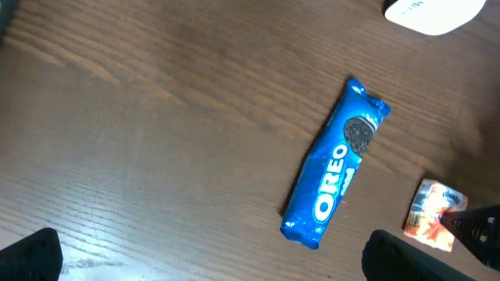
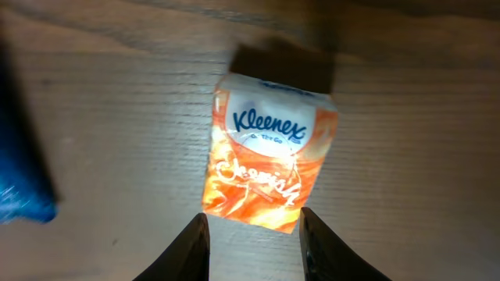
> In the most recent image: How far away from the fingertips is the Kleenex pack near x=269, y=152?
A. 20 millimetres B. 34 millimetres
B
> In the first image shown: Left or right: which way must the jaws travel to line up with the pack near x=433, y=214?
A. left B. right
B
